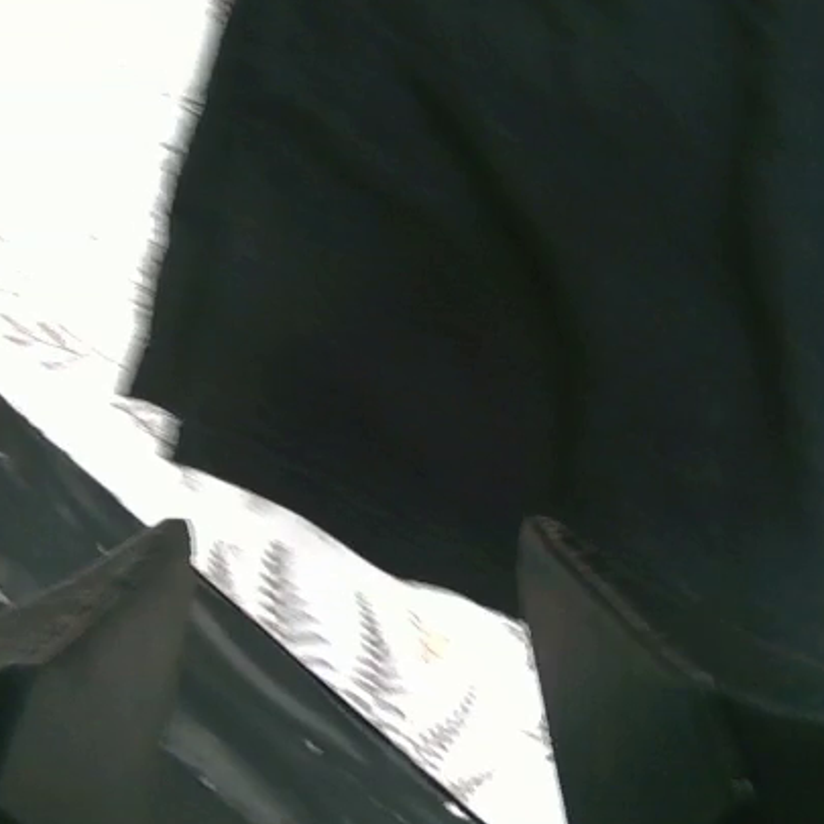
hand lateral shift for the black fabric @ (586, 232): 2.1 inches to the right
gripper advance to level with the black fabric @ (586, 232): 2.8 inches
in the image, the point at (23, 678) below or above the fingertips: below
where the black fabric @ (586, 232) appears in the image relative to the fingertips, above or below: above
